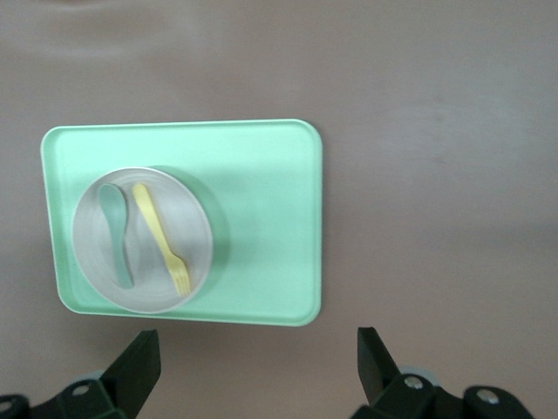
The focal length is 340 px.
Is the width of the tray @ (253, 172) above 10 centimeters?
yes
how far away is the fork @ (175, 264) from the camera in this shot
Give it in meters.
approximately 0.455 meters
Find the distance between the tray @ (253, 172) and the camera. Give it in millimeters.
approximately 430 millimeters
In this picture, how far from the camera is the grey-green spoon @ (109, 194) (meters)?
approximately 0.441 meters
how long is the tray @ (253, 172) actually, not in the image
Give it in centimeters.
approximately 37.7 centimeters
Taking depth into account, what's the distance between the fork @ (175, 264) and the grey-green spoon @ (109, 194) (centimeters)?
approximately 12.6 centimeters
